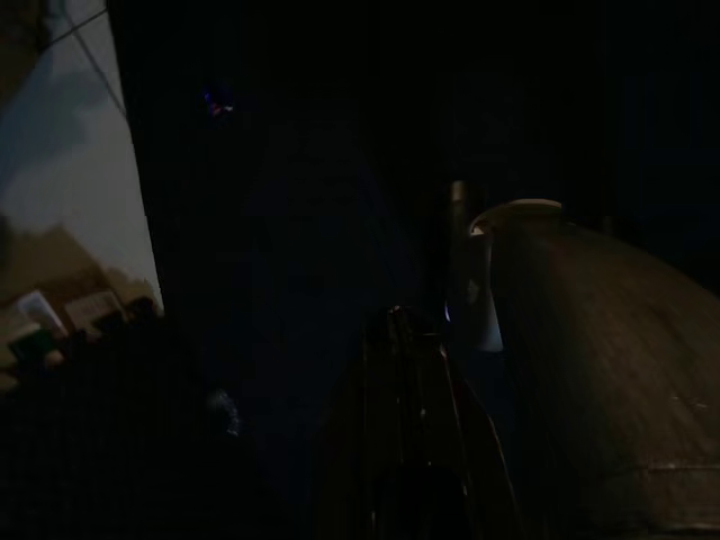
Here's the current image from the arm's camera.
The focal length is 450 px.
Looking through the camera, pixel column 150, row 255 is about 68.9 centimeters away.
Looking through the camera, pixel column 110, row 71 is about 61.2 centimeters away.
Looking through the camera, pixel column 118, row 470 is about 54.2 centimeters away.
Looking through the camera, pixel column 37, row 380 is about 49.8 centimeters away.
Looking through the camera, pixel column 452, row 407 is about 7.5 centimeters away.
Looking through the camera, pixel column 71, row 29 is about 61.3 centimeters away.
